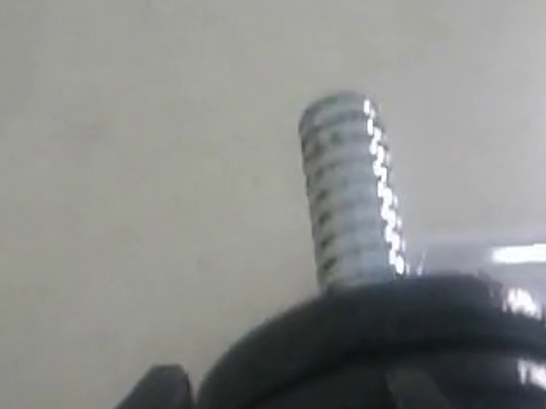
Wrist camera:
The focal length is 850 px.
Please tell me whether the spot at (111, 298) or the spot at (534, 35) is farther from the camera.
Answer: The spot at (534, 35) is deeper.
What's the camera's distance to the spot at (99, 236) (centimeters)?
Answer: That's 24.4 centimetres.
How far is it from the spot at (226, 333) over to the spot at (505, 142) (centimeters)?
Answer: Somewhere around 15.1 centimetres.
